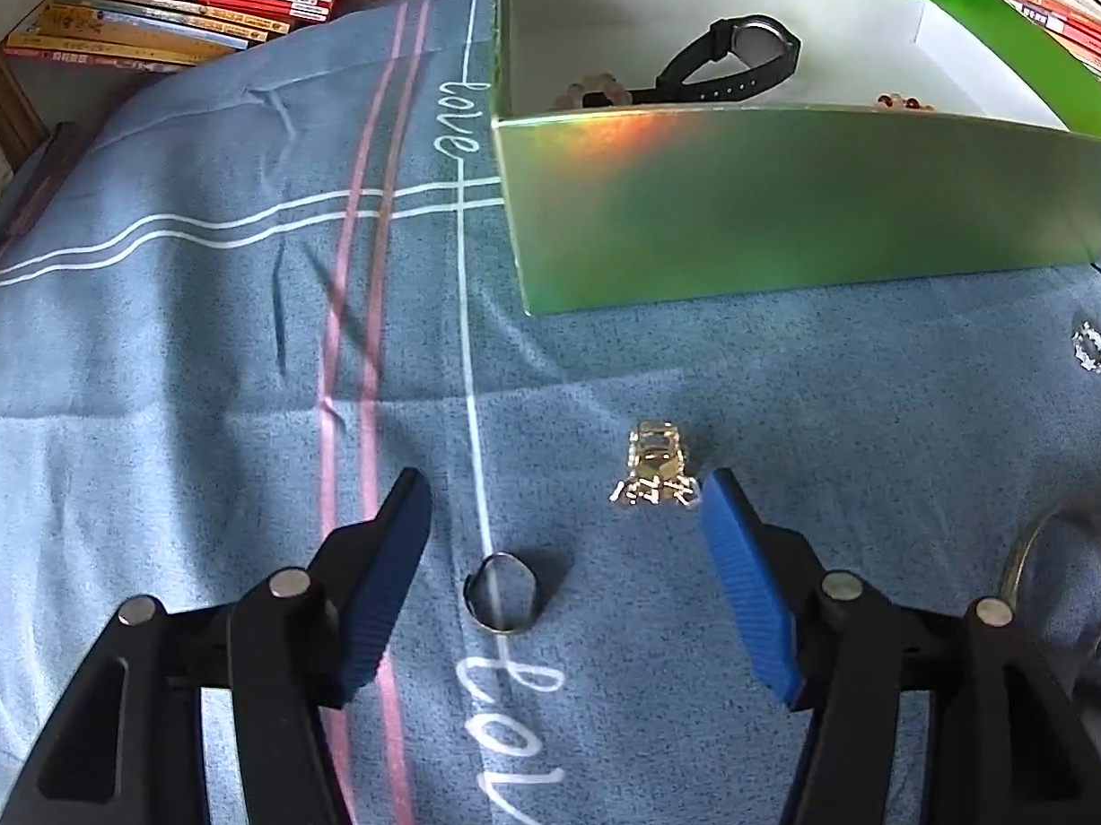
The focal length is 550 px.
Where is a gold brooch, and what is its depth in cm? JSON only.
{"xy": [656, 467], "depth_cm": 12.9}
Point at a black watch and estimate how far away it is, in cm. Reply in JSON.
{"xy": [730, 55], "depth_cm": 25.0}
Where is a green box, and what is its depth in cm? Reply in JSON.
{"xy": [825, 225], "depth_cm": 14.5}
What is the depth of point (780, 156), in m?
0.12
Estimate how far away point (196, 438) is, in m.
0.15
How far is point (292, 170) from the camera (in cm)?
22.8
